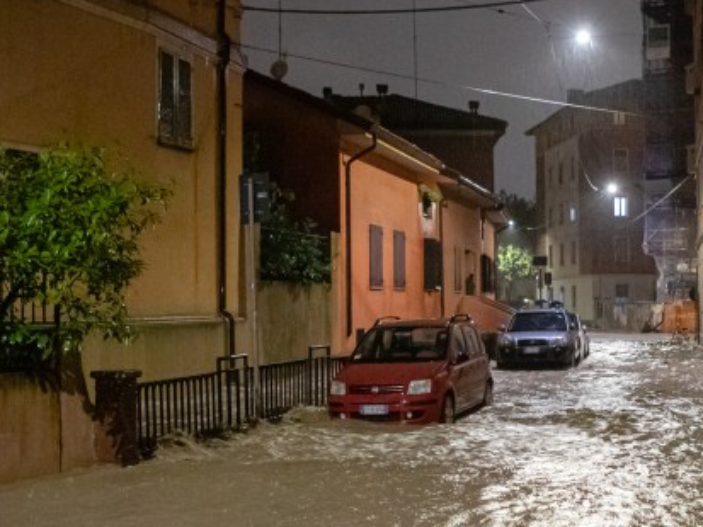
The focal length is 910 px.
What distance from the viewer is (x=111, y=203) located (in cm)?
901

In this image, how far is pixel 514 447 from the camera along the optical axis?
35.7 feet

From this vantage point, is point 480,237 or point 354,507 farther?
point 480,237

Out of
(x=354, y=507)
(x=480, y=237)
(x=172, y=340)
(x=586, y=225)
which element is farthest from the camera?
(x=586, y=225)

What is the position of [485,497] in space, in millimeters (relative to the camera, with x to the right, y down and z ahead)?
(1230, 2129, 8043)

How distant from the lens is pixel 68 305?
29.6 feet

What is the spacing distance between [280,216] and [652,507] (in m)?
12.7

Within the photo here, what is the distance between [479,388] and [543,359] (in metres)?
9.69

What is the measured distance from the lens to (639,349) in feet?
107

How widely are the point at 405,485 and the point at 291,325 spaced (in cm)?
993

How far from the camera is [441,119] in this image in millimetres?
51972

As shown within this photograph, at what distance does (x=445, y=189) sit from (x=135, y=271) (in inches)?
821

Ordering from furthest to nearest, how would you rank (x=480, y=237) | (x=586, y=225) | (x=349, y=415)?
(x=586, y=225), (x=480, y=237), (x=349, y=415)

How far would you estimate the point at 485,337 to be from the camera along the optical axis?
92.6ft

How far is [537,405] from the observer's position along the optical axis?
1550 centimetres

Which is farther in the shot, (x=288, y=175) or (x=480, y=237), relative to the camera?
(x=480, y=237)

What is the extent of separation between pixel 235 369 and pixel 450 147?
42005mm

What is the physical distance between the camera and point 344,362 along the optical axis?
13.6 m

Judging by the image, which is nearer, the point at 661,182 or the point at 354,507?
the point at 354,507

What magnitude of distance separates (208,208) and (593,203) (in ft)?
166

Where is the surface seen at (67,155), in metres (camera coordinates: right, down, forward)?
(-2.71, -1.03, 9.14)

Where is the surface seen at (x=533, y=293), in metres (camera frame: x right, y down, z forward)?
(14.76, 2.43, 71.70)

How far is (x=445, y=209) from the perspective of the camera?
97.3 ft
